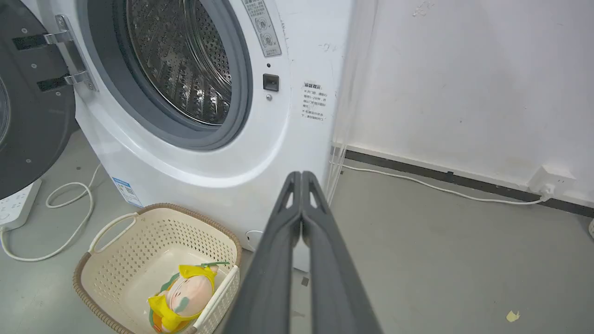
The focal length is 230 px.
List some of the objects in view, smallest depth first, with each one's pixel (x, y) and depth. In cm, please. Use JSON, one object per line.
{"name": "yellow plush toy", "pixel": [181, 300], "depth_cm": 39.7}
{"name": "beige laundry basket", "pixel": [116, 280], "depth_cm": 51.2}
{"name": "white washing machine", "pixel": [208, 107], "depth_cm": 53.0}

